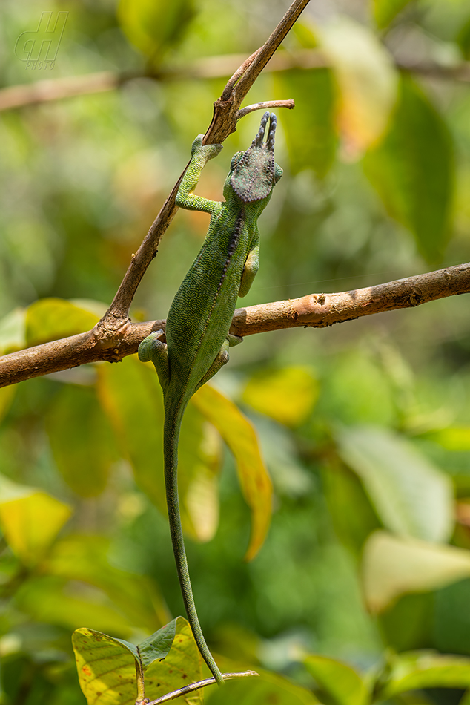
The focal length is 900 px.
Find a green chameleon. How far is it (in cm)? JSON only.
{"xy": [210, 313], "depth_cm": 25.2}
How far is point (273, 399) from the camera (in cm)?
37.5
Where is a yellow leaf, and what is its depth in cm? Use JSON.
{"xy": [243, 458], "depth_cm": 26.3}
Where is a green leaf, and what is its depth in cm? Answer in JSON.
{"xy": [416, 169], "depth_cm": 38.5}
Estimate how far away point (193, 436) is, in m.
0.290
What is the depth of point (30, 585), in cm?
30.4
